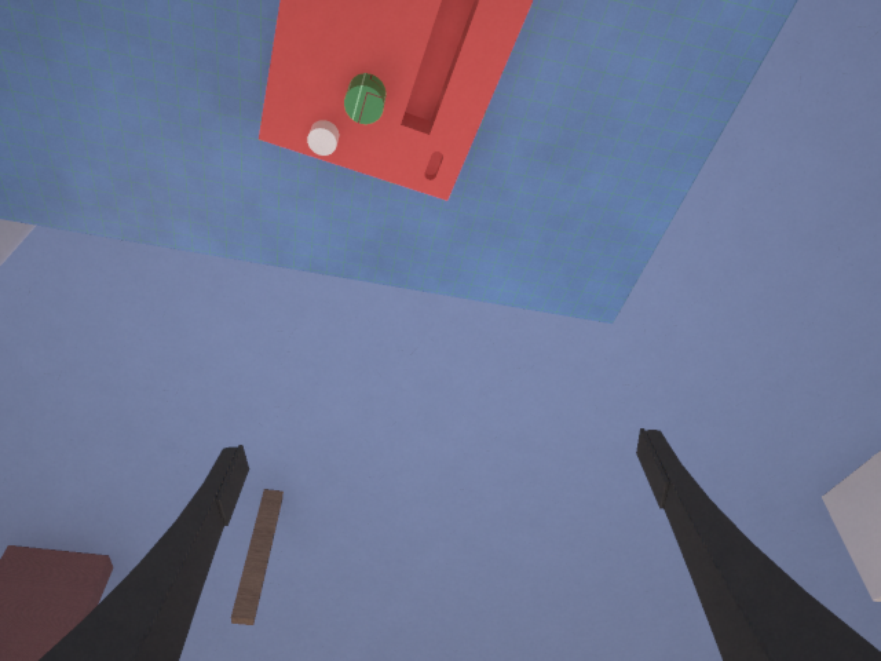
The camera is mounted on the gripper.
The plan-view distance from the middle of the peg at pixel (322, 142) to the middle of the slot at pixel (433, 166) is 6 cm.
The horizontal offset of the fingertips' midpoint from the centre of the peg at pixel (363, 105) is 4 cm.
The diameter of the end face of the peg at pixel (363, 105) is 2 cm.
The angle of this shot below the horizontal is 46 degrees.
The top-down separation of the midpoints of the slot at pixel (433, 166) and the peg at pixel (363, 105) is 5 cm.
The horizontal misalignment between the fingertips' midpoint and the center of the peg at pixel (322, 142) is 7 cm.
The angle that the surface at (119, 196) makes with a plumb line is 90 degrees.
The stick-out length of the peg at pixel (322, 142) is 1 cm.
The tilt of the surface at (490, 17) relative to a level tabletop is 0 degrees.
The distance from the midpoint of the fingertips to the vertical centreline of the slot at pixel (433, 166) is 4 cm.
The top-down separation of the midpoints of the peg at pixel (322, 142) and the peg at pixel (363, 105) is 3 cm.
